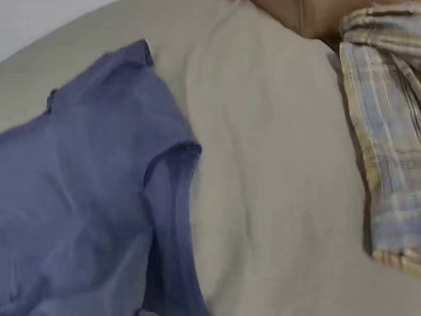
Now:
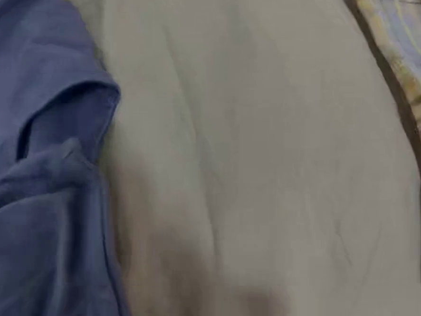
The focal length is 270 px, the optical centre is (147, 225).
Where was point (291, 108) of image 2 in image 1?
[290, 159]
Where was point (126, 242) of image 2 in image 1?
[205, 220]
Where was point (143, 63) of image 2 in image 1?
[212, 131]
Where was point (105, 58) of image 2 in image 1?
[191, 125]
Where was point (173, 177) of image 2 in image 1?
[228, 191]
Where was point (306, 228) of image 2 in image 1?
[292, 216]
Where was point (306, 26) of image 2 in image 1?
[307, 106]
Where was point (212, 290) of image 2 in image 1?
[246, 242]
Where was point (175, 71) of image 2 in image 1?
[230, 137]
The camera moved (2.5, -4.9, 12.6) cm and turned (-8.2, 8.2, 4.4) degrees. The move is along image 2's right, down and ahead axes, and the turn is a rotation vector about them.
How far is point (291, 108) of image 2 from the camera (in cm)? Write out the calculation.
Match in image 1: (290, 159)
Lens distortion: too large to triangulate
Estimated depth ≈ 11.8 cm
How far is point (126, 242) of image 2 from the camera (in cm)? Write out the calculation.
Match in image 1: (205, 220)
Lens distortion: small
With the camera's turn undone = (205, 220) rotated by (8.2, -8.2, -4.4) degrees = (164, 178)
Shift in y = 178 - 242 = -64 px
Pixels from centre = 178 - 225 = -47 px
Depth = (focal length × move down - pixels from centre × move ahead) / shift = (270 × (-4.9) - (-47) × 12.6) / (-64) = (-1323 - (-592.2)) / (-64) = -730.8 / (-64) = 11.4 cm
